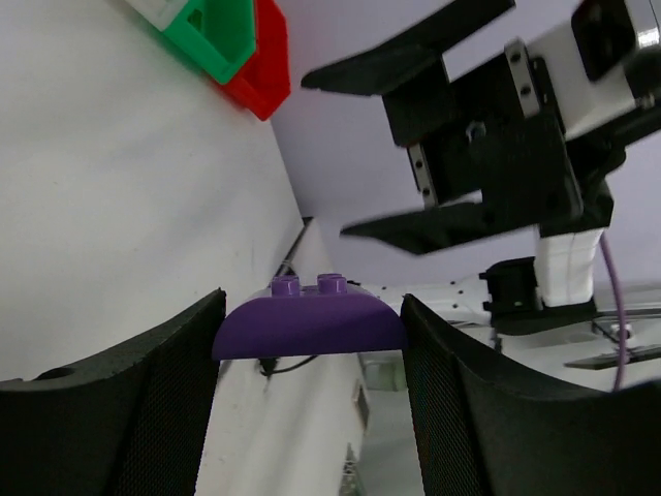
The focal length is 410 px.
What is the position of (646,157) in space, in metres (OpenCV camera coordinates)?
(0.528, -0.155, 0.665)

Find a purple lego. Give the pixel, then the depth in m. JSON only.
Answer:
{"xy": [311, 321], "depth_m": 0.125}

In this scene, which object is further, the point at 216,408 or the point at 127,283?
the point at 216,408

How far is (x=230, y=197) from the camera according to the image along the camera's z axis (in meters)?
0.601

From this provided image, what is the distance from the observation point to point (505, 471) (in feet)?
0.207

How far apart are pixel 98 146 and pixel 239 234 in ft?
0.834

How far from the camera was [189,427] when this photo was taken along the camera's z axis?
4.25 inches

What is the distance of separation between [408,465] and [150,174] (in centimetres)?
139.2

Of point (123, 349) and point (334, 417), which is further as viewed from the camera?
point (334, 417)

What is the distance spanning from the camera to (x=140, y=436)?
0.266 feet

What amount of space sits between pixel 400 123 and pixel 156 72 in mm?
349

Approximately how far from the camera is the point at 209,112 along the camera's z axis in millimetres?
573

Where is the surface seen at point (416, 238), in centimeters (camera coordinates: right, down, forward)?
(4.8, -0.7, 22.0)

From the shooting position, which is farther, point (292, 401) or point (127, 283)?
point (292, 401)

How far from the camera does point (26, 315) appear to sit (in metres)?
0.304

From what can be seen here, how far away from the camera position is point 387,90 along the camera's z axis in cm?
24.2

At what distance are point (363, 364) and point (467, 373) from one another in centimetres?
115.6

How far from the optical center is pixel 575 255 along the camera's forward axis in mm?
410
